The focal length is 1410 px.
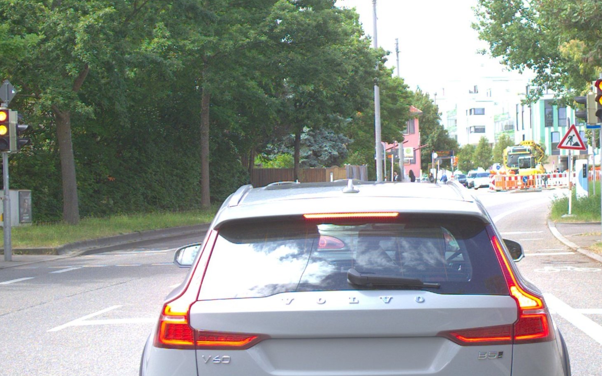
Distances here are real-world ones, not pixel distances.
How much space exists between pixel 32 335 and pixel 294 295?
30.7 ft

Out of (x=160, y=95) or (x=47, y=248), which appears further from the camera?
(x=160, y=95)

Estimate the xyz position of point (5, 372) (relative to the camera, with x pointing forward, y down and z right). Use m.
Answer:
(11.89, 1.55, -2.49)

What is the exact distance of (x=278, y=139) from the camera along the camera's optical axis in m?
68.6

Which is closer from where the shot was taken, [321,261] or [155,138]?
[321,261]

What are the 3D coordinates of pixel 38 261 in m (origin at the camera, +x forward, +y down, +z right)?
(30.21, 1.56, -5.61)

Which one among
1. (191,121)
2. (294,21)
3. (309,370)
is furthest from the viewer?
(191,121)

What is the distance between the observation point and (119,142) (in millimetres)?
52339

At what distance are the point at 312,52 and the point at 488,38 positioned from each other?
31.6 ft

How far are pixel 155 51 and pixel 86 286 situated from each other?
20822 millimetres

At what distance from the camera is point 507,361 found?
17.6ft

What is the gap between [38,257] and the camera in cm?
3130

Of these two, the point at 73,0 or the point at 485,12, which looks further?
the point at 485,12

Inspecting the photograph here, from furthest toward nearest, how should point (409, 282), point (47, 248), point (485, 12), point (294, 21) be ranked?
point (294, 21) > point (485, 12) > point (47, 248) > point (409, 282)

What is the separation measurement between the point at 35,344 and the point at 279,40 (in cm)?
3343

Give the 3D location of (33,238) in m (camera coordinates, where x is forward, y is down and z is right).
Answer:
(33.87, 1.22, -6.43)

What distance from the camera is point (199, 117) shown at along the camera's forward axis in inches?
2287

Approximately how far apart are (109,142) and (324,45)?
346 inches

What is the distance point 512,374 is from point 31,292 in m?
16.8

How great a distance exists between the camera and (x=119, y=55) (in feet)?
133

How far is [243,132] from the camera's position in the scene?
59.9 meters

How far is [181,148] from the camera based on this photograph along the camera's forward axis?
55854 millimetres

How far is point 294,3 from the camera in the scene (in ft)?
151
